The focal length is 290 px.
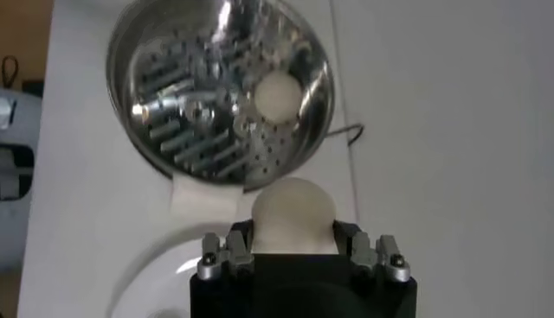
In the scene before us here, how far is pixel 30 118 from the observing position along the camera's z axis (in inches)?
36.14

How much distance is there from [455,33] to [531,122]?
351mm

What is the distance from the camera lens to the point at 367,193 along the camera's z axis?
63.6cm

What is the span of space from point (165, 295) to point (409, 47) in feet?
2.699

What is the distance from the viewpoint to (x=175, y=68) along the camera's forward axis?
42.1 cm

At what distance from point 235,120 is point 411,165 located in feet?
1.535

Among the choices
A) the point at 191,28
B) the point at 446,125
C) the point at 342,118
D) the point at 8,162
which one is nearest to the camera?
the point at 191,28

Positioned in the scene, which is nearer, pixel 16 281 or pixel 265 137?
pixel 265 137

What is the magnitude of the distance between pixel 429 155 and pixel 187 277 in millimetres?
616

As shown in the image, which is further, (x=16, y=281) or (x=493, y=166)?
(x=16, y=281)

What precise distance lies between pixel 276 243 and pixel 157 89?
300mm

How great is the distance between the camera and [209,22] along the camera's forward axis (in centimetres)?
45.6

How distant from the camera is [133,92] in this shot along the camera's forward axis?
387 millimetres

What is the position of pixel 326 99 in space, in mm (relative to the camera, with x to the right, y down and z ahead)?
(66, -89, 408)

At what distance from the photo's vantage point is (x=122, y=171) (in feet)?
1.649

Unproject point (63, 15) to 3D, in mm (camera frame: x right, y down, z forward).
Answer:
(-410, -279, 538)

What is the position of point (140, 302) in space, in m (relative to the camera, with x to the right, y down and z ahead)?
(-0.223, 0.224, 0.454)

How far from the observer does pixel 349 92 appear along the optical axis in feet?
2.256

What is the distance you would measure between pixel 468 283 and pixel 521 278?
0.169 metres

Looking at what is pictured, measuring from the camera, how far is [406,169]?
2.240 ft

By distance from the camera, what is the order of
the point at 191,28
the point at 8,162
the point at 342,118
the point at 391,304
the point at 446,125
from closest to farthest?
the point at 391,304, the point at 191,28, the point at 342,118, the point at 446,125, the point at 8,162

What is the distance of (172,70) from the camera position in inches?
16.49
